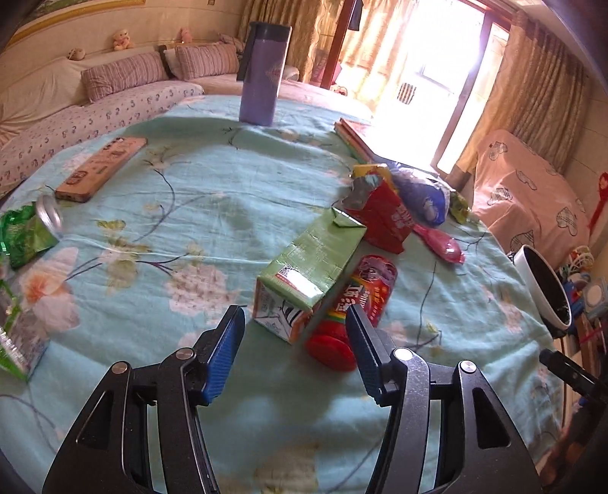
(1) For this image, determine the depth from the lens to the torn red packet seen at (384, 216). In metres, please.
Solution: approx. 0.190 metres
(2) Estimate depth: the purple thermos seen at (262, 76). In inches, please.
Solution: approx. 11.5 inches
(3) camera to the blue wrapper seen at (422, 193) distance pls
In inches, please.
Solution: approx. 10.2 inches
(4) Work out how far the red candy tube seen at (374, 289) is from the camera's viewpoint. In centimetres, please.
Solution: approx. 14.8 centimetres
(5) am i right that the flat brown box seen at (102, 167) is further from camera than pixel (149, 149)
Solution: nope
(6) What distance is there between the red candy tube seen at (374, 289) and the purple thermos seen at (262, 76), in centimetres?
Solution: approx. 34.6 centimetres
